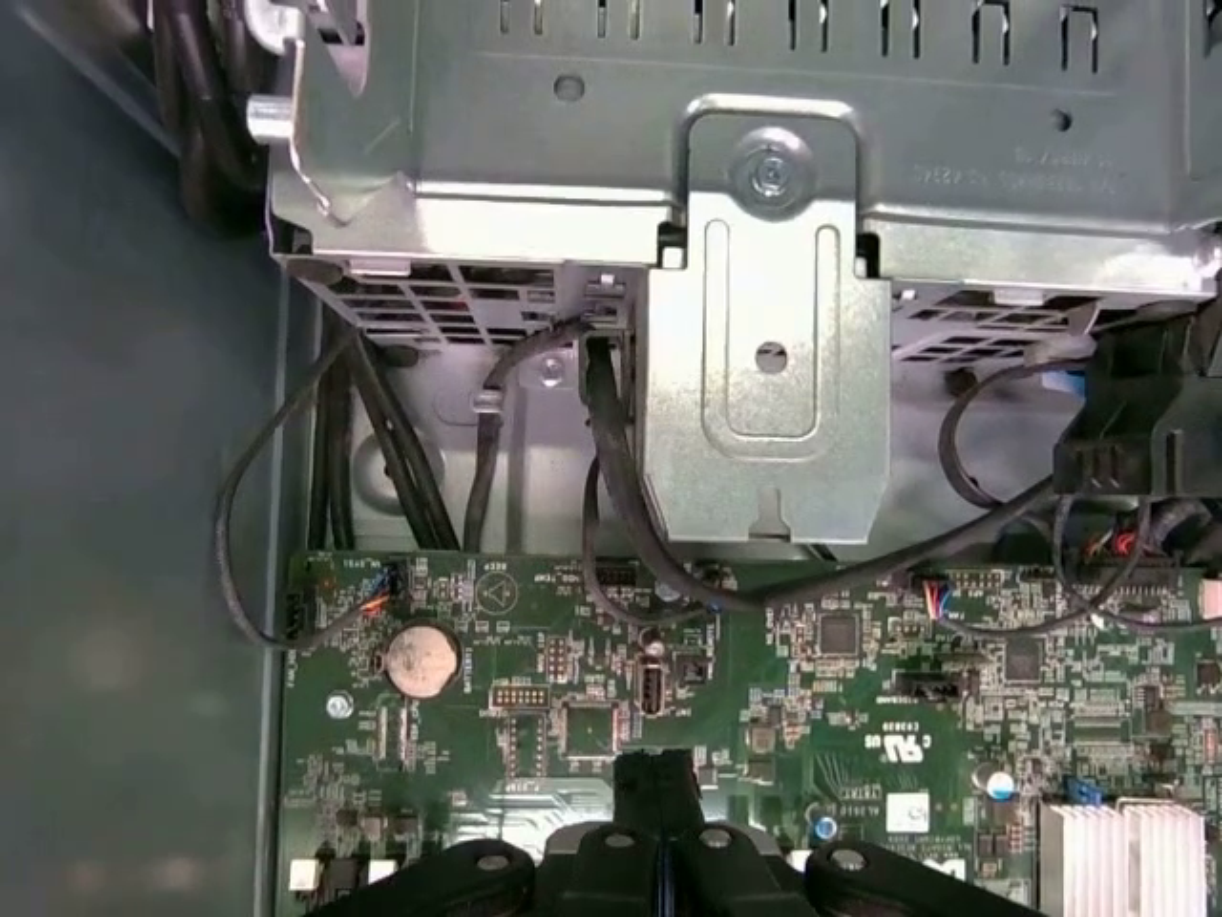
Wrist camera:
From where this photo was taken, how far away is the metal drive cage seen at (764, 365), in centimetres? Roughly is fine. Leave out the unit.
15
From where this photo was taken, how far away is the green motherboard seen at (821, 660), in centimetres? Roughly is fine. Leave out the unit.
23
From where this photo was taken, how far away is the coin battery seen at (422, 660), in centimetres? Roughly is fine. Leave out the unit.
21
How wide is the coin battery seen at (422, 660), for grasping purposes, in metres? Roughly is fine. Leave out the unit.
0.02
